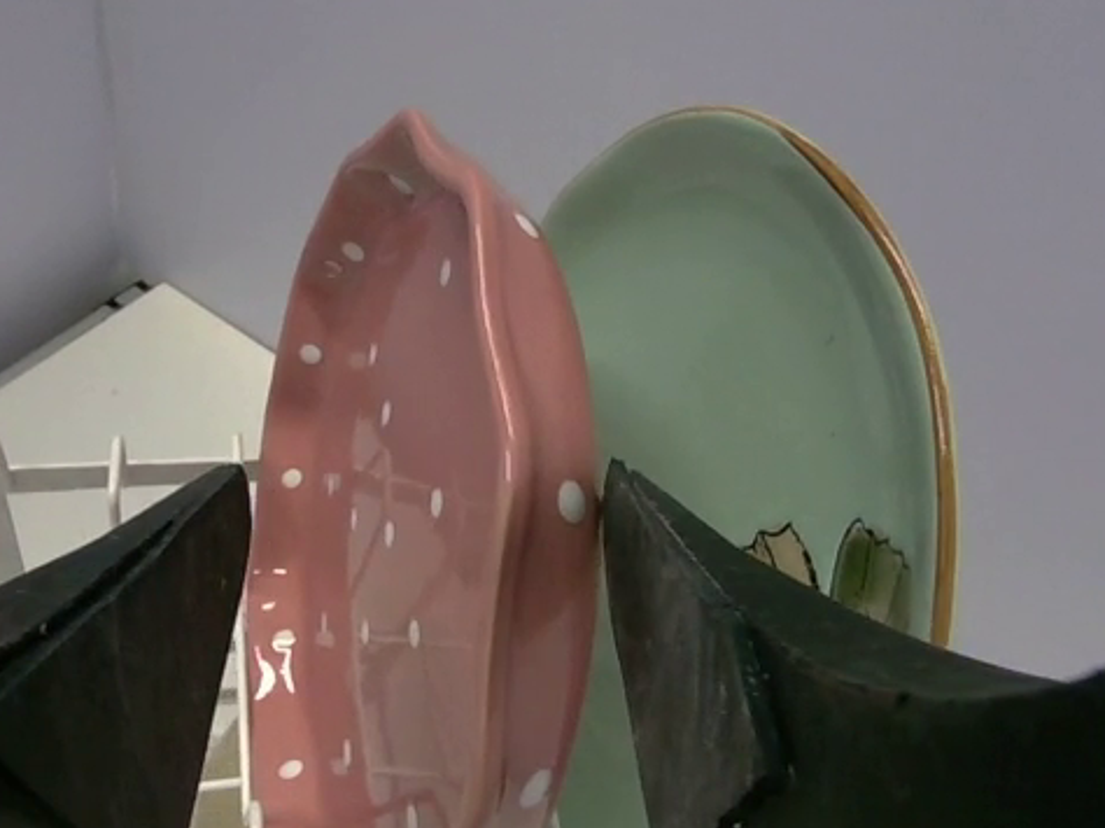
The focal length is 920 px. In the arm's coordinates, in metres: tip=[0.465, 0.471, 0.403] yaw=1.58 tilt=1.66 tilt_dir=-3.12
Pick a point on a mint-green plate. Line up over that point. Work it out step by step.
Mint-green plate: pixel (765, 367)
Where the gripper would land: (371, 734)
Gap right in the picture ≈ 0.076 m
Gap up in the picture ≈ 0.053 m
Picture right, in the arm's axes = (cos(yaw), sin(yaw)) = (cos(1.58), sin(1.58)) = (-0.009, 1.000)
Picture up, in the arm's axes = (-sin(yaw), cos(yaw)) = (-1.000, -0.009)
Move = gap right * picture right + gap up * picture up = 0.076 * (-0.009, 1.000) + 0.053 * (-1.000, -0.009) = (-0.054, 0.076) m
Target = tip + move = (0.465, 0.471) + (-0.054, 0.076) = (0.411, 0.547) m
Distance to move = sqrt((-0.054)^2 + 0.076^2) = 0.093 m
Lined up to begin with (within 0.02 m)? 0.093 >= 0.02, so no
